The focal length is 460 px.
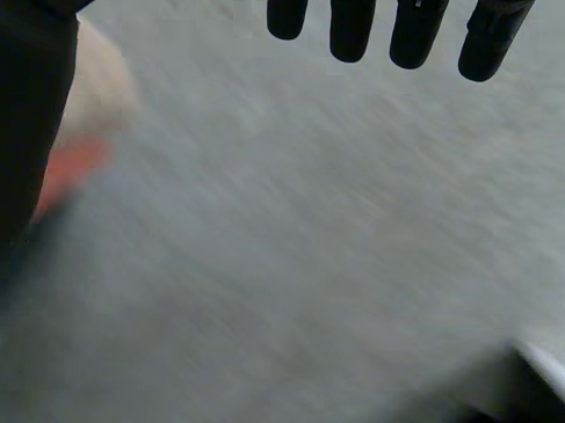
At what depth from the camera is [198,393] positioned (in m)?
0.882

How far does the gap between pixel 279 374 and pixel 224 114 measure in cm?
52.6

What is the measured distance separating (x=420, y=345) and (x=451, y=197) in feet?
1.107

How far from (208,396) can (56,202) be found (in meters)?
0.481

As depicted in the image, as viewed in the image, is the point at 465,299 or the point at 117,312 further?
the point at 465,299

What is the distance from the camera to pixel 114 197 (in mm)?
680

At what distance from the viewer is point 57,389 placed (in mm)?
816

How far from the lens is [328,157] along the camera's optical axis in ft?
2.362

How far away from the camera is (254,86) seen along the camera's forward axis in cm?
65.0

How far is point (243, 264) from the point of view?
77.6 cm

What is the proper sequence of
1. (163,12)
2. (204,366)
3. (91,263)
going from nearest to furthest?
(163,12)
(91,263)
(204,366)

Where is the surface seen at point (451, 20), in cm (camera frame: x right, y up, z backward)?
(24.2, 27.4, -66.2)

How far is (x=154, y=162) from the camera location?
67.0 cm

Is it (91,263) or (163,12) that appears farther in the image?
(91,263)

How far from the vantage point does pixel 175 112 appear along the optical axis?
64.4cm

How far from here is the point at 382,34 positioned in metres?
0.652

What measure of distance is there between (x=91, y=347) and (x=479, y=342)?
78.3 cm

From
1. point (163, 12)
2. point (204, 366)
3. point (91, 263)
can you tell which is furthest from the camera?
point (204, 366)

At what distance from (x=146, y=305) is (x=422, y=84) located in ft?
1.879

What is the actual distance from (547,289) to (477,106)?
1.493 feet

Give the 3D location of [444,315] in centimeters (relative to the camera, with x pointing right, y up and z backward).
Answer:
(32.6, -21.0, -92.4)

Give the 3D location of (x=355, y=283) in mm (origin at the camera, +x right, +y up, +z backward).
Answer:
(133, -131, -837)
